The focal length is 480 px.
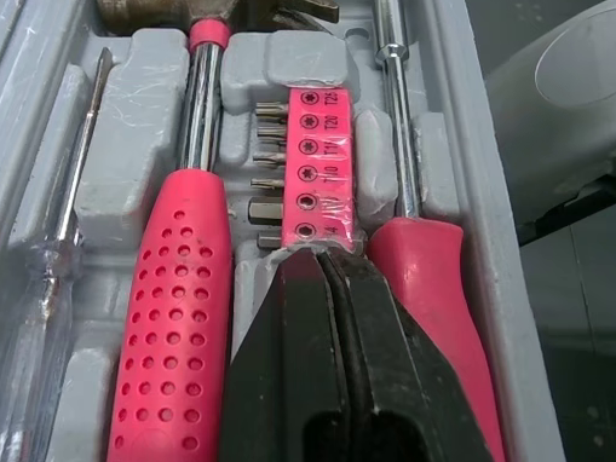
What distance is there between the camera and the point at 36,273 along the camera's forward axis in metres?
0.097

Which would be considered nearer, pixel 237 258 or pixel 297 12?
pixel 237 258

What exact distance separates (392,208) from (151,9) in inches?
3.51

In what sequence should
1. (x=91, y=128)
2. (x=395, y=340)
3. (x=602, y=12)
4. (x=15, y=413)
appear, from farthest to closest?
(x=602, y=12), (x=91, y=128), (x=15, y=413), (x=395, y=340)

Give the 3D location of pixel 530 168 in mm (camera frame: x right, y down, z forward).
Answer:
(118, -33, 258)

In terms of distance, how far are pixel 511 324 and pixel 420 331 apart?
0.112 ft

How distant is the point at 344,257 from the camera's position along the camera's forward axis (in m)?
0.092

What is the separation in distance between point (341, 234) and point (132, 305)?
0.151 feet

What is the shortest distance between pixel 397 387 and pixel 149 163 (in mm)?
75

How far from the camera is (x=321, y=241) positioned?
10.3 cm

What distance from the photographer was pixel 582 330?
872 mm

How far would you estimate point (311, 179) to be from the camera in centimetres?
11.1

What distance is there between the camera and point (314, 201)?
108 millimetres

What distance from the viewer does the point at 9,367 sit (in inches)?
3.55

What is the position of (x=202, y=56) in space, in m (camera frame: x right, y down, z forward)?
(-0.028, -0.046, 0.122)

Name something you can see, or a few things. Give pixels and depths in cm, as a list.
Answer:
- hammer (194, 167): 10.8 cm
- pink driver (404, 167): 11.9 cm

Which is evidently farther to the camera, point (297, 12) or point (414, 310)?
point (297, 12)

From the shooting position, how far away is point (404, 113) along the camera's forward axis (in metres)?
0.127
